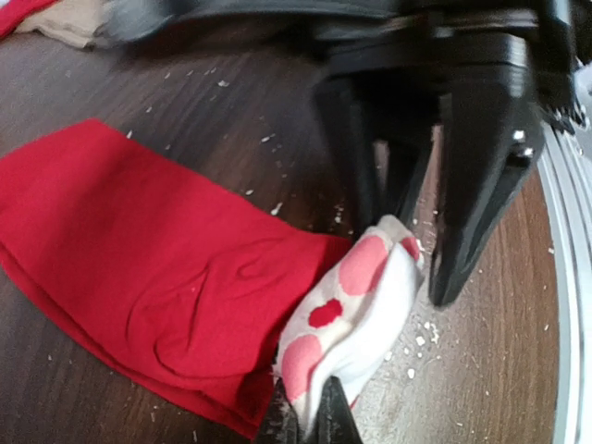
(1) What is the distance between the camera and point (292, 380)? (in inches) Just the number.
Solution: 3.0
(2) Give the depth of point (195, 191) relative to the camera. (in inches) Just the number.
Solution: 5.0
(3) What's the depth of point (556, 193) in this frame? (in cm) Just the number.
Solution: 19.7
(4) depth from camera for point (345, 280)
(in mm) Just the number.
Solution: 98
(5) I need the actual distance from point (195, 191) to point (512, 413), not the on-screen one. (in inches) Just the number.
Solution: 7.2
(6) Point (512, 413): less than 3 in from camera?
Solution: No.
